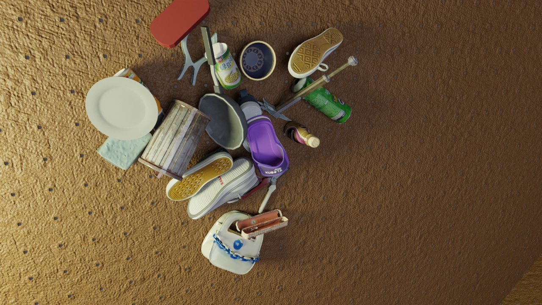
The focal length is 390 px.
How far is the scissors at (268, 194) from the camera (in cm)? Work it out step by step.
Edges: (241, 198), (282, 174)
Physical span across the view: about 16.5 cm
Span in pixels = sqrt((282 - 241)^2 + (198 - 174)^2) = 48 px
Distance from the camera = focal length * physical span / span in pixels = 390 * 16.5 / 48 = 134.1 cm
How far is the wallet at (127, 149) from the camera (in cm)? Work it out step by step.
Edges: (149, 133), (118, 167)
Physical span across the view: about 12.9 cm
Span in pixels = sqrt((149 - 118)^2 + (167 - 133)^2) = 46 px
Distance from the camera = focal length * physical span / span in pixels = 390 * 12.9 / 46 = 109.4 cm
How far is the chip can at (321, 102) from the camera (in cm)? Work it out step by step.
Edges: (294, 79), (348, 118)
Physical span across the view: about 22.1 cm
Span in pixels = sqrt((348 - 294)^2 + (118 - 79)^2) = 67 px
Distance from the camera = focal length * physical span / span in pixels = 390 * 22.1 / 67 = 128.6 cm
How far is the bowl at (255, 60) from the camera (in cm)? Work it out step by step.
Edges: (257, 40), (257, 80)
Physical span across the view: about 11.9 cm
Span in pixels = 80 - 40 = 40 px
Distance from the camera = focal length * physical span / span in pixels = 390 * 11.9 / 40 = 116.0 cm
